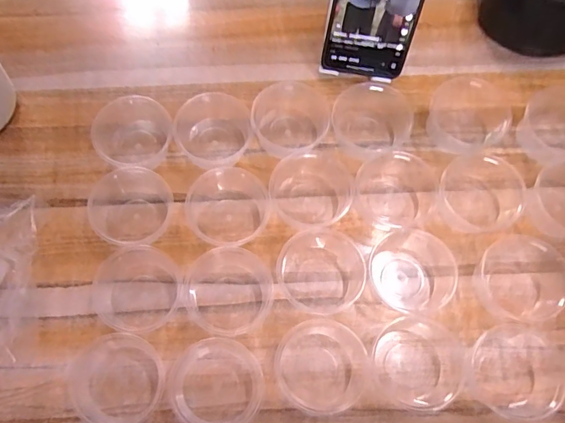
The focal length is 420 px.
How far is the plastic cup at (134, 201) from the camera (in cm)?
36.6
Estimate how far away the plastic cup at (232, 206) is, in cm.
36.3
